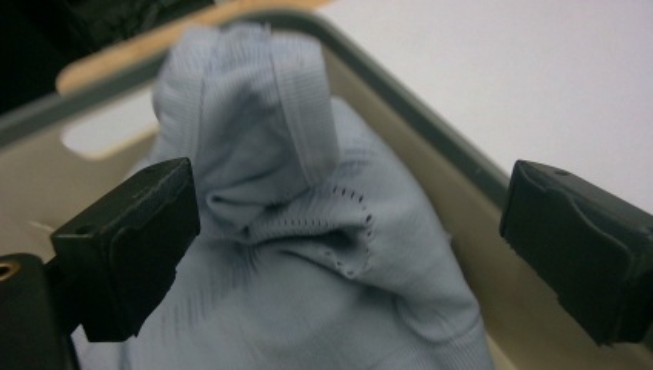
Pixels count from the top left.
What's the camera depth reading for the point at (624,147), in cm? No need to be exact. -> The camera is 22 cm from the point at (624,147).
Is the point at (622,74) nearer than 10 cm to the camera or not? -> No.
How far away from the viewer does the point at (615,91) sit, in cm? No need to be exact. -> Its depth is about 24 cm.
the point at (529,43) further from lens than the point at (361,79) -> Yes.
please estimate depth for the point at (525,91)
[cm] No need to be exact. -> 24 cm.
